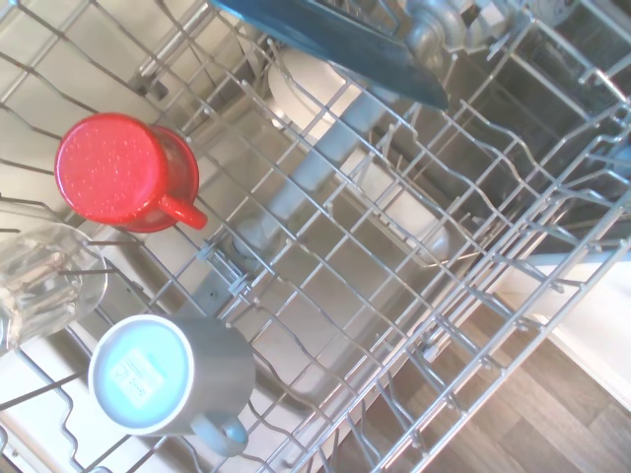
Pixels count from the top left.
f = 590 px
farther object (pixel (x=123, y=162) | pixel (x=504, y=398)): Pixel (x=504, y=398).
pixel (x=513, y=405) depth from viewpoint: 113 cm.
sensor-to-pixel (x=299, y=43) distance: 33 cm.
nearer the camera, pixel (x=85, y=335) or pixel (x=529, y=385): Pixel (x=85, y=335).
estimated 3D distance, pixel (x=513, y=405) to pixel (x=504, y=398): 2 cm.
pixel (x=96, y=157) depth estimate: 42 cm.
